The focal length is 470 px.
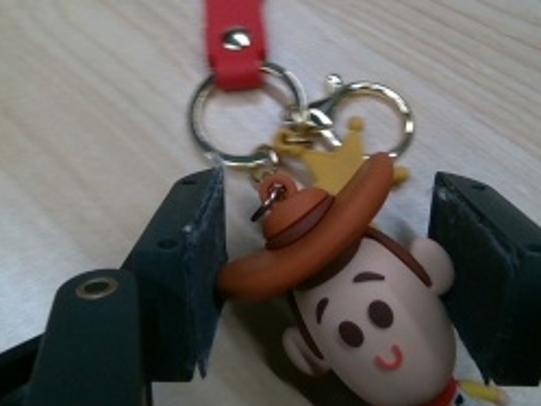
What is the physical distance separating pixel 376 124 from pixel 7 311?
98 millimetres

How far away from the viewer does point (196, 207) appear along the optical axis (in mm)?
80

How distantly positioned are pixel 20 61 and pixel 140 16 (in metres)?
0.04

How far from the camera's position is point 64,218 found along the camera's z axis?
11.5cm

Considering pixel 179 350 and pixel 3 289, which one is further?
pixel 3 289

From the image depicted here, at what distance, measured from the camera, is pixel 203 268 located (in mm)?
77

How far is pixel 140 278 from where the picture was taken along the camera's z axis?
0.07 meters

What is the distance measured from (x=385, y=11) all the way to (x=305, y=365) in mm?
100

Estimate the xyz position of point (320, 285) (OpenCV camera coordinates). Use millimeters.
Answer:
(8, 14, 78)

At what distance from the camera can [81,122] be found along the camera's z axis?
4.87 inches

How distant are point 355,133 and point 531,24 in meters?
0.07

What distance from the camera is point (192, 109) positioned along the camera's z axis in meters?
0.12

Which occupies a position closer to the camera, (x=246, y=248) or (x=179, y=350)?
(x=179, y=350)

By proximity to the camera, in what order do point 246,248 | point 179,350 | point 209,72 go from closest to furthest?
point 179,350 → point 246,248 → point 209,72

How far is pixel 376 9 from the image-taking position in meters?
0.14

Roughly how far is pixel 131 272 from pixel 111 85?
75mm

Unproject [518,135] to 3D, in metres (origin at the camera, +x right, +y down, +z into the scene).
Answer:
(0.065, -0.018, 0.120)

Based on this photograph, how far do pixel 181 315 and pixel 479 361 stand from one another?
0.05 m

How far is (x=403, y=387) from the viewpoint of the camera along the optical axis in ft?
0.24

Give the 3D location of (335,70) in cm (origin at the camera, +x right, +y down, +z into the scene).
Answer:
(1.8, -3.6, 12.8)

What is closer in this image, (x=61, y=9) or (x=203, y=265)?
(x=203, y=265)

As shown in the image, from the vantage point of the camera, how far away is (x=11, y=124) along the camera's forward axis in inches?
4.88

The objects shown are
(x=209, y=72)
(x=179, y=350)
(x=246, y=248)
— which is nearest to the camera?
(x=179, y=350)
